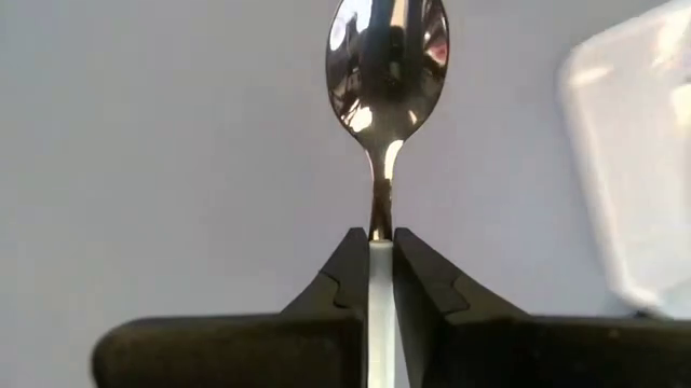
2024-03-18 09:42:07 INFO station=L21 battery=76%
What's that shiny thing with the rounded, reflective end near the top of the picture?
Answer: It's a metal spoon.
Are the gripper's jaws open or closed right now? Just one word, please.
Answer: Closed
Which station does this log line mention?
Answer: The log line mentions station L21.
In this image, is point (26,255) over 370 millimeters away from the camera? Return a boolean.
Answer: False
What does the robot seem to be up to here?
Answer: Picking up or moving a spoon
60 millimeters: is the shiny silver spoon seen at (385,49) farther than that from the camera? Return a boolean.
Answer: True
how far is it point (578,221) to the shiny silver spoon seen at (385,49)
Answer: 202 millimeters.
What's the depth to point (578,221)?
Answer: 225 millimeters.
